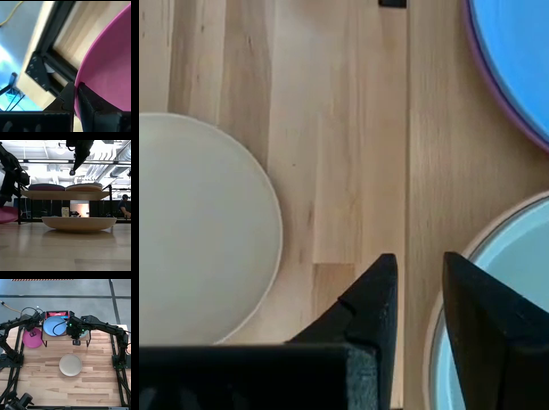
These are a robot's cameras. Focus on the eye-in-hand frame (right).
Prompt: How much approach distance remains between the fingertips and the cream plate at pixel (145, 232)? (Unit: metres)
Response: approx. 0.19 metres

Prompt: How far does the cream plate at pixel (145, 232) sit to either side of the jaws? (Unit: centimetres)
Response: 22 centimetres left

